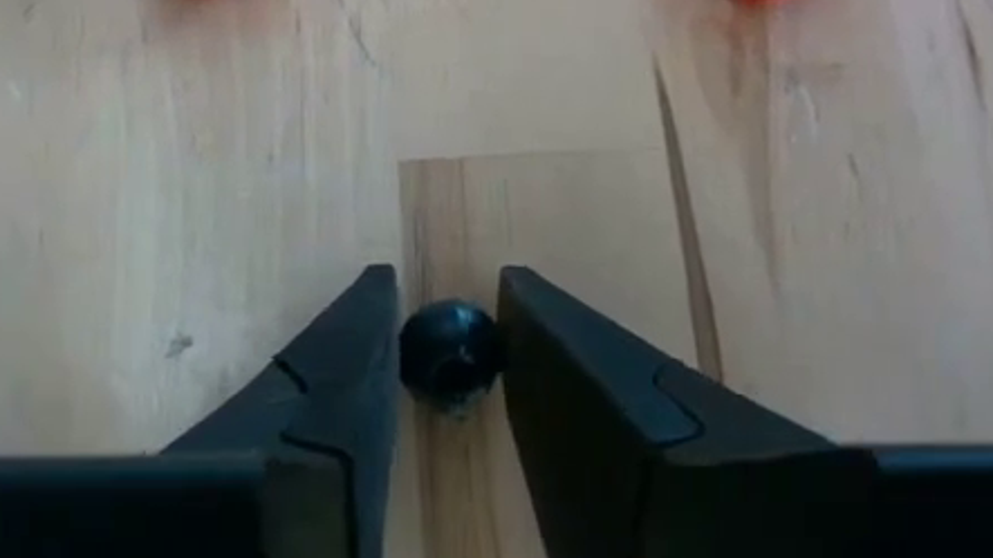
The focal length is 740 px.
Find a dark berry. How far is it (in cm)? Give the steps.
Pixel: (449, 352)
Endpoints: (451, 301), (451, 408)
Span in the image = 408 − 301 = 107 px
Physical span ≈ 1.5 cm
Distance from the camera = focal length × physical span ÷ span in the image = 740 × 1.5 ÷ 107 = 10.4 cm
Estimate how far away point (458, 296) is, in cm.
11.1
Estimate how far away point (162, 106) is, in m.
0.115
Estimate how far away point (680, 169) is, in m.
0.117
